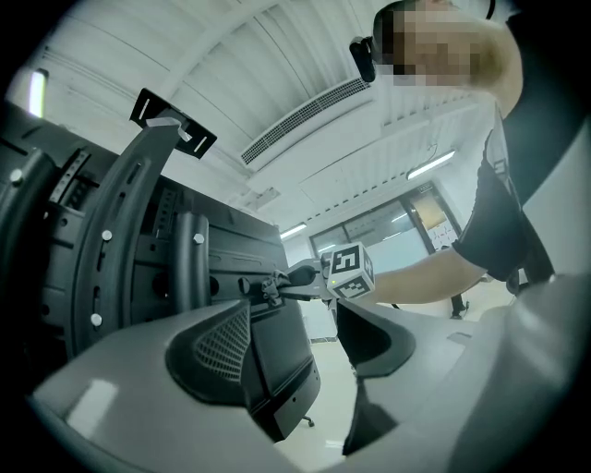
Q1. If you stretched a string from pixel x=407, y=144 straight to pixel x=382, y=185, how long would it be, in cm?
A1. roughly 113.6 cm

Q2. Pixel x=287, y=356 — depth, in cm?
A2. roughly 34.1 cm

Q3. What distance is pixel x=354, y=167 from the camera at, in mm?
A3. roughly 2140 mm

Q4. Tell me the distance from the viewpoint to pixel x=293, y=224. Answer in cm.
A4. roughly 357.6 cm

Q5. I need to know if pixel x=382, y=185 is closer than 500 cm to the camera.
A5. yep

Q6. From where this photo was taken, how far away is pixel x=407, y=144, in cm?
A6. roughly 175.5 cm

